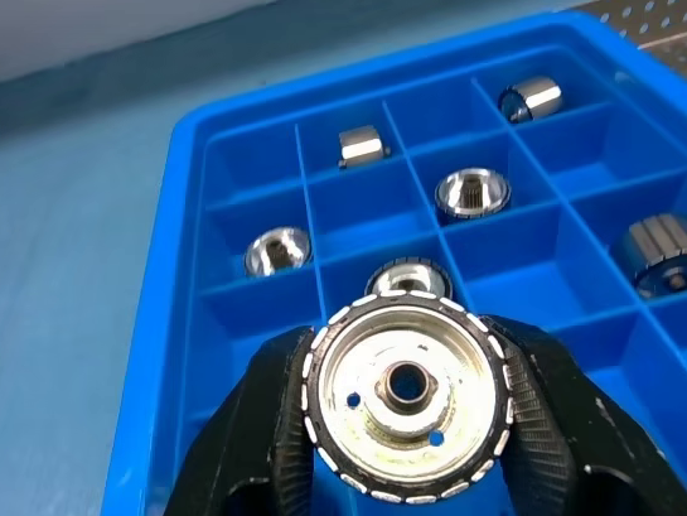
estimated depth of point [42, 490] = 24.5 centimetres
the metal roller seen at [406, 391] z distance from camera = 8.6 centimetres
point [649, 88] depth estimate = 21.0 centimetres
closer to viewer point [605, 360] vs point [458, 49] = Point [605, 360]
